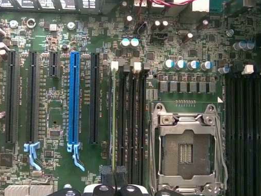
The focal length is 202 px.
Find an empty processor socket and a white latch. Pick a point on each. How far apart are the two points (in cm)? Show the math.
Empty processor socket: pixel (185, 148), depth ≈ 20.9 cm
White latch: pixel (114, 65), depth ≈ 19.3 cm
Difference in the image plane ≈ 11.2 cm
Depth difference = 20.9 − 19.3 = 1.6 cm
Straight-line distance = √(difference in the image plane² + depth difference²) = √(11.2² + 1.6²) = 11.3 cm
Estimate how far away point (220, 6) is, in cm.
21.6
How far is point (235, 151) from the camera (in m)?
0.21
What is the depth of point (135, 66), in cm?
19.3
